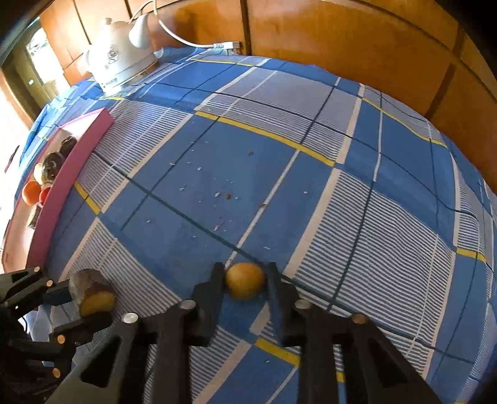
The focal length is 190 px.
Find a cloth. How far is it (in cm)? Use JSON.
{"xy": [217, 196], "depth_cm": 15.0}
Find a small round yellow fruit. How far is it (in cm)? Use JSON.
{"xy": [244, 280], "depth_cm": 10.3}
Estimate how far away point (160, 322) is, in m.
0.063
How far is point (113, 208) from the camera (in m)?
0.151
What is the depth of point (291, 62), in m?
0.245
